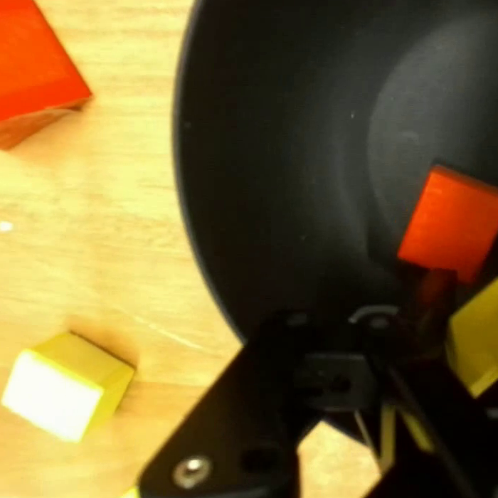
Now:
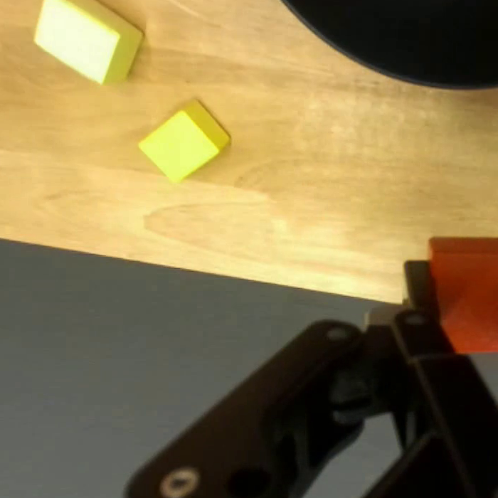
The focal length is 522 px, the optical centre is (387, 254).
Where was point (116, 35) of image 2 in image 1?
[99, 390]
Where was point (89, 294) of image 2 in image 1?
out of view
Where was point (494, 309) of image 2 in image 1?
moved
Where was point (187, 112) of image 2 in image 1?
hidden
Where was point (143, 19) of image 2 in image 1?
[136, 355]
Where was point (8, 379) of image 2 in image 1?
out of view
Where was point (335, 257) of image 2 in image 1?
out of view
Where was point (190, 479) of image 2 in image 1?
on the gripper
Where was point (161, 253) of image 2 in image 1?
out of view
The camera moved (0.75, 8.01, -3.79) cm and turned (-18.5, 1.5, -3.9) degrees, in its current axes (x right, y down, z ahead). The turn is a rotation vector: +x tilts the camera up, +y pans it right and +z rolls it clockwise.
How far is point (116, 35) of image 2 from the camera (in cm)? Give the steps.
Same point in image 1: (99, 390)
Lens distortion: small
With the camera's turn undone = (99, 390) rotated by (18.5, -1.5, 3.9) degrees = (85, 199)
Shift in y = 199 - 35 = 164 px
Pixels from centre = 199 - 254 = -55 px
Depth = (focal length · move down - pixels from centre · move ahead) / shift = (522 · 8.01 - (-55) · (-3.79)) / 164 = (4181.22 - 208.45) / 164 = 3972.77 / 164 = 24.2 cm
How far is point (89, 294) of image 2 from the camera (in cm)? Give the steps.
Same point in image 1: out of view, so can't triangulate
Estimated depth ≈ 37.8 cm
